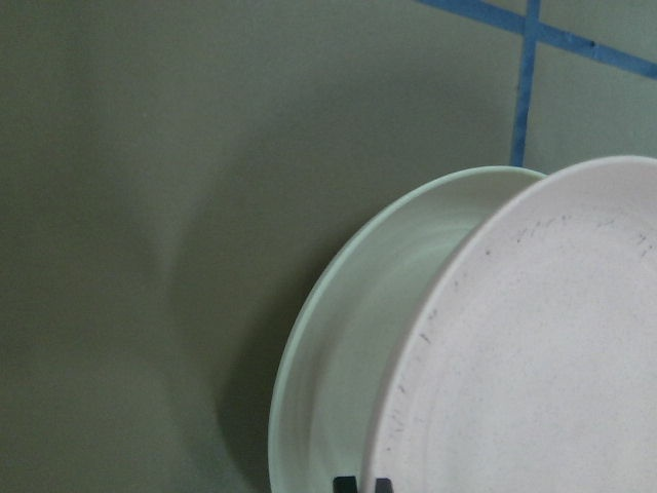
how far between pixel [414, 133] and the cream round plate at [339, 345] -> ~10.6 cm.
how far between pixel [570, 237] and pixel [48, 318] -> ~19.9 cm.
how far between pixel [321, 274] and pixel [353, 95] -> ~8.0 cm.
how far between pixel [248, 25] and pixel [263, 451] -> ~17.8 cm.
